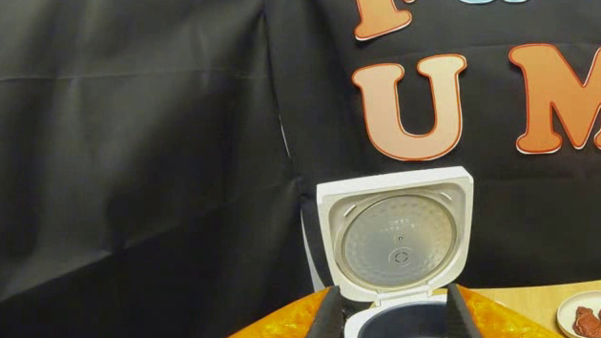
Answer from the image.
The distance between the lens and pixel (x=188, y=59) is 748 millimetres.
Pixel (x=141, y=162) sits 629 millimetres from the camera.
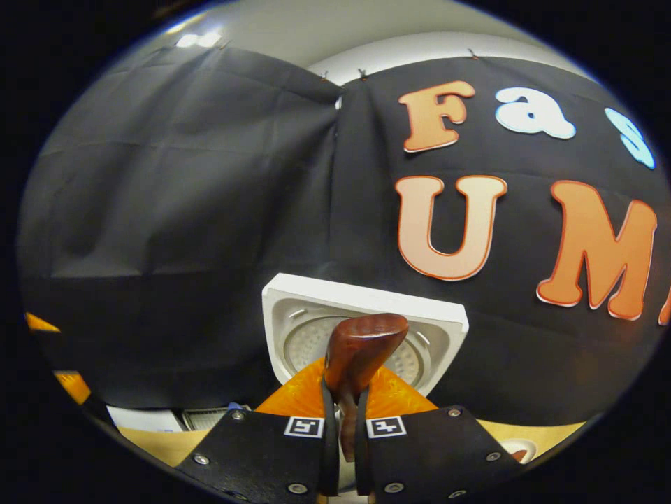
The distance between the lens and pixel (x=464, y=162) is 460 millimetres.
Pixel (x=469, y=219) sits 470 millimetres from the camera.
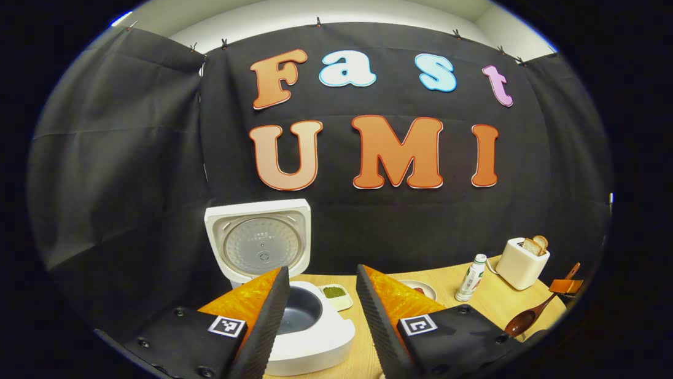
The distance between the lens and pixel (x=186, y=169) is 699 millimetres.
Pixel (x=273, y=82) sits 740 millimetres from the camera.
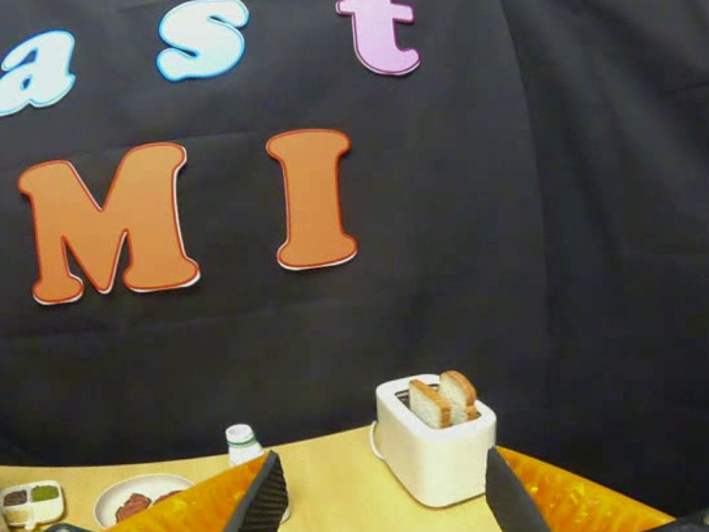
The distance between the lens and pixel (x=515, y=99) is 904 millimetres.
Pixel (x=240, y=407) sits 783 millimetres from the camera.
